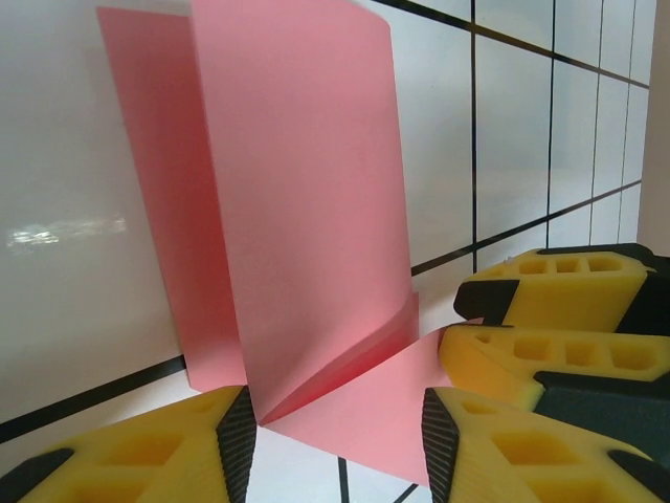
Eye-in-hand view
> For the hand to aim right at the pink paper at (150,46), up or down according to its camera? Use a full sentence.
To point straight at the pink paper at (150,46), the robot's hand shifts in its camera picture up.
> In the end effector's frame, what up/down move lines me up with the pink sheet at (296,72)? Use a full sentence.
The TCP, moving up or down in the gripper's frame to center on the pink sheet at (296,72), needs to go 2.6 in up.
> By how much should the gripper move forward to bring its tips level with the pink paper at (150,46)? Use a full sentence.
In the gripper's forward direction, the gap from the tips to the pink paper at (150,46) measures 1.3 in.
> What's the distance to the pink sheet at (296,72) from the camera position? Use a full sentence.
The camera sees the pink sheet at (296,72) at a depth of 4.6 in.
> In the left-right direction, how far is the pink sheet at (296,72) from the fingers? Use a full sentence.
Seen from the wrist camera, the pink sheet at (296,72) is offset from the fingertips by 0.5 in left.
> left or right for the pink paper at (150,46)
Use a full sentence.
Compared with the jaws, the pink paper at (150,46) is off to the left.
